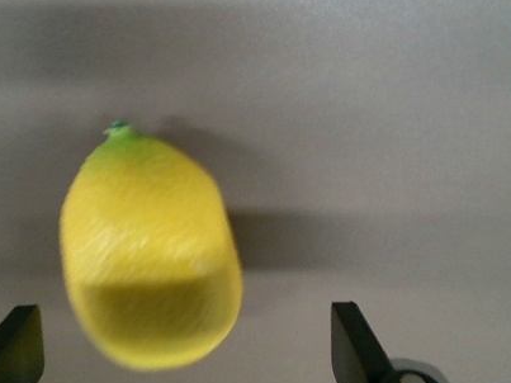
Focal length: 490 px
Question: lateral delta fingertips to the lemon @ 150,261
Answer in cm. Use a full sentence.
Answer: Lining my fingers up with the lemon @ 150,261 takes a sideways move of 1 cm left.

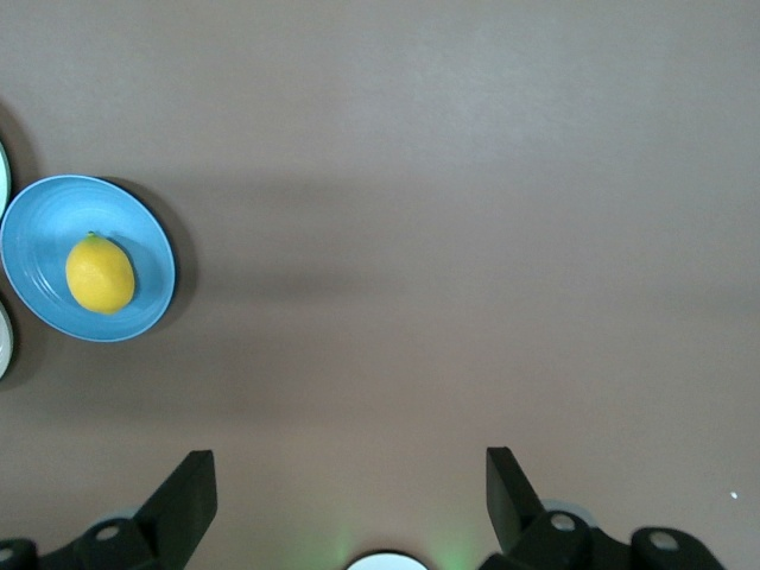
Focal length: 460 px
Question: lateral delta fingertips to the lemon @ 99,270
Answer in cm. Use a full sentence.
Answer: Lining my fingers up with the lemon @ 99,270 takes a sideways move of 29 cm left.

